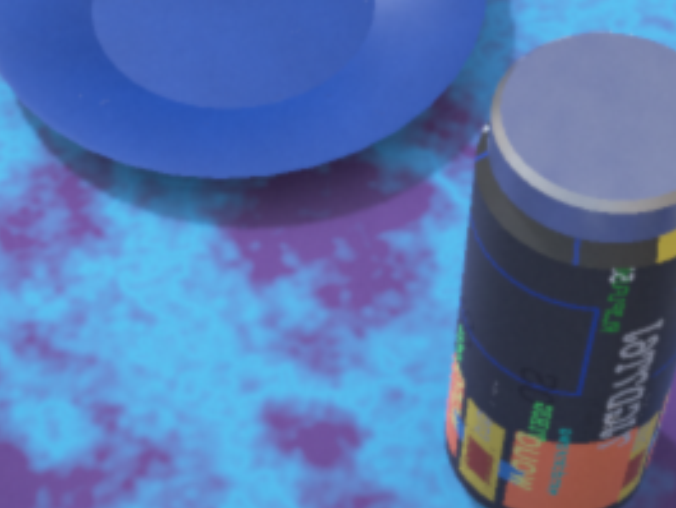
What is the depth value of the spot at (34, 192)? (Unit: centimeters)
60.6 cm
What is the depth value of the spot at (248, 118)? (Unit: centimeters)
61.6 cm
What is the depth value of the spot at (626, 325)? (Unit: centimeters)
44.4 cm
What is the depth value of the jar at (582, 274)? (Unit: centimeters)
42.7 cm
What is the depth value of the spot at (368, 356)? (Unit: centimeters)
56.8 cm
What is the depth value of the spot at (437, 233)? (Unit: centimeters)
59.7 cm
